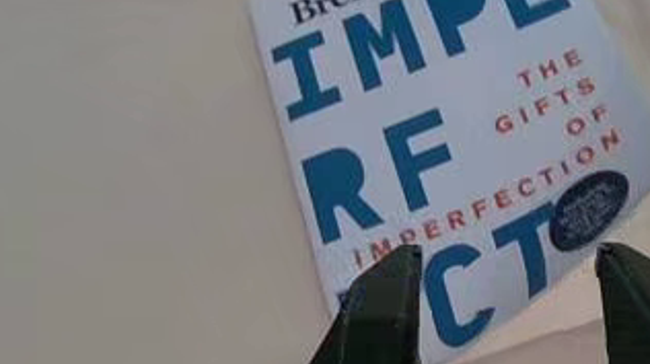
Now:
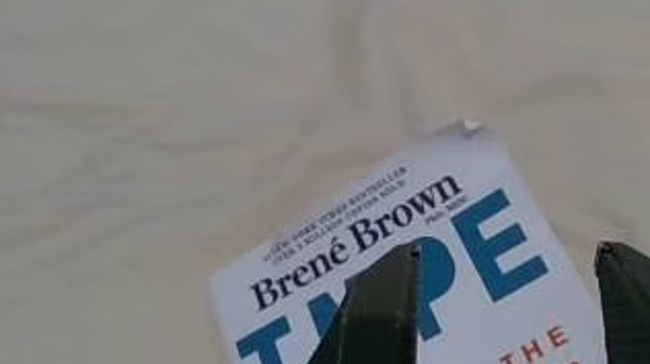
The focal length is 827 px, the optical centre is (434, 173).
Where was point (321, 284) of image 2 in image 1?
[357, 6]
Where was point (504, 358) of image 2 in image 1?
[522, 74]
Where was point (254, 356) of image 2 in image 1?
[287, 62]
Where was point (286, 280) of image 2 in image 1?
[325, 1]
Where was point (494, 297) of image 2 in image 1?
[519, 25]
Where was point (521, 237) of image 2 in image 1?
out of view
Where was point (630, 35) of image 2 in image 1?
out of view
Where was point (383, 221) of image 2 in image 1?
out of view
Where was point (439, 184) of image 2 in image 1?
out of view
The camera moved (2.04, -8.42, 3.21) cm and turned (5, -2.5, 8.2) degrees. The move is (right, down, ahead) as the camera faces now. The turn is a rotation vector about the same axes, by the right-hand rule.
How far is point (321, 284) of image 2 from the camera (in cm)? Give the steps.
Same point in image 1: (357, 6)
Lens distortion: small
Without the rotation = (357, 6) rotated by (-5, 2.5, -8.2) degrees = (376, 90)
Shift in y = 90 − 284 = -194 px
Pixels from centre = 90 − 173 = -83 px
Depth = (focal length × move down − pixels from centre × move ahead) ÷ shift = (827 × (-8.42) − (-83) × 3.21) ÷ (-194) = (-6963.34 − (-266.43)) ÷ (-194) = -6696.91 ÷ (-194) = 34.5 cm
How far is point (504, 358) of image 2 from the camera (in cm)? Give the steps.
Same point in image 1: (522, 74)
Lens distortion: small
Without the rotation = (522, 74) rotated by (-5, 2.5, -8.2) degrees = (548, 132)
Shift in y = 132 − 358 = -226 px
Pixels from centre = 132 − 173 = -41 px
Depth = (focal length × move down − pixels from centre × move ahead) ÷ shift = (827 × (-8.42) − (-41) × 3.21) ÷ (-226) = (-6963.34 − (-131.61)) ÷ (-226) = -6831.73 ÷ (-226) = 30.2 cm
